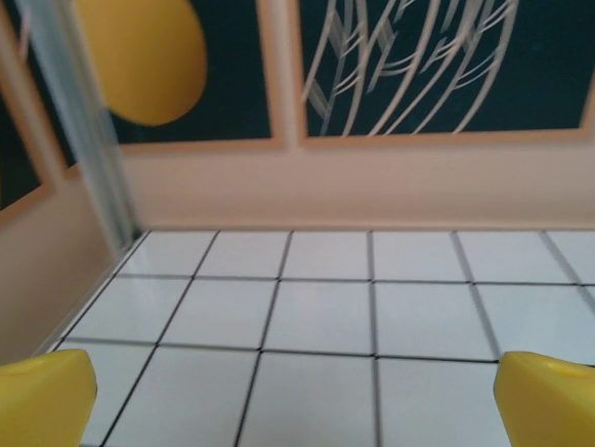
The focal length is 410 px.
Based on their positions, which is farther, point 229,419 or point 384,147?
point 384,147

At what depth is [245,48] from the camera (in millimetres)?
458

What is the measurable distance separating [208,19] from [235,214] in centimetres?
24.9

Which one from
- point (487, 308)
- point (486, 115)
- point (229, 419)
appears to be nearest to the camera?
point (229, 419)

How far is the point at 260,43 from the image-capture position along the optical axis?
1.484 ft

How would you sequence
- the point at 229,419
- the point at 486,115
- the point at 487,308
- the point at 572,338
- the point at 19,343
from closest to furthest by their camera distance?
1. the point at 229,419
2. the point at 572,338
3. the point at 487,308
4. the point at 19,343
5. the point at 486,115

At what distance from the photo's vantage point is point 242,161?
1.738 ft

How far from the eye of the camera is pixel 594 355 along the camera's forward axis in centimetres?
32.9

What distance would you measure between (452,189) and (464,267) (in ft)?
0.378

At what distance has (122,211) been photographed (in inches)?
22.63

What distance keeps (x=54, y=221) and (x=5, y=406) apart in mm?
474

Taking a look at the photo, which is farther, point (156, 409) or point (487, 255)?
point (487, 255)

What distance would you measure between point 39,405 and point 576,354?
0.383 meters

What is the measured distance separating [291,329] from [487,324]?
0.177 m

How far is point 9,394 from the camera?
7.0 centimetres

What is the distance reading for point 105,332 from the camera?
0.393 meters

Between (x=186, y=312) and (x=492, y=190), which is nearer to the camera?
(x=186, y=312)

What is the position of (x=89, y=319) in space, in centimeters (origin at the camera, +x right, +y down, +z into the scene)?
(-21.6, 9.9, 41.3)

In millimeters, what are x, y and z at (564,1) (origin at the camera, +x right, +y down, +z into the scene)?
(260, -215, 395)

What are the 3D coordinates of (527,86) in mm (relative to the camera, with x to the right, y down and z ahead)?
(248, -147, 438)

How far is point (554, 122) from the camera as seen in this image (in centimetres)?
45.2

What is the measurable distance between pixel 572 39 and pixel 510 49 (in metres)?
0.057

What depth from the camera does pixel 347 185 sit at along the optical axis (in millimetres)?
526
